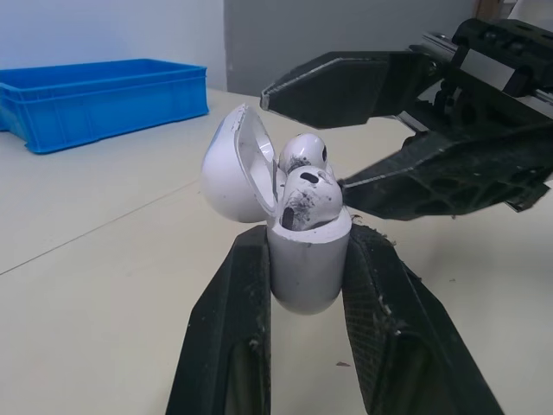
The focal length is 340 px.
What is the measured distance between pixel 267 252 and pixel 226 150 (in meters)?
0.026

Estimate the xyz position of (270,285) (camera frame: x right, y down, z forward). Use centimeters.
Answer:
(-0.2, 2.0, 8.5)

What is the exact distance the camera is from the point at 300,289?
81 millimetres

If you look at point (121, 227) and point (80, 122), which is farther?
point (80, 122)

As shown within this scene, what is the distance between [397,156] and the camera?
0.310 ft

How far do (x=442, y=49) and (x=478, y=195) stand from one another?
0.065 m

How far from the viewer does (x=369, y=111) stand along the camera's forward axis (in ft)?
0.442

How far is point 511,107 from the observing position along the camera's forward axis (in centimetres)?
11.5

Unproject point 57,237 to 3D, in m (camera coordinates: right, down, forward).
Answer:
(-0.187, 0.027, 0.285)

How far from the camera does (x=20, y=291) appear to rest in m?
0.226

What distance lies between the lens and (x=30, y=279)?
23.7 cm

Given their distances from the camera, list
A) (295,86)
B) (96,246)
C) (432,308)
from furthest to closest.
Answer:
(96,246) > (295,86) > (432,308)

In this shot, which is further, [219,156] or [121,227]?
[121,227]

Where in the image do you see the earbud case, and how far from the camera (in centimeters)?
(307, 271), 7.8 centimeters

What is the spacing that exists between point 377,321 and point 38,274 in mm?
262

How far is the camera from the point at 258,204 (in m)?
0.080

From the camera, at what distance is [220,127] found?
3.58 inches

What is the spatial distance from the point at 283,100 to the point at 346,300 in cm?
6.4
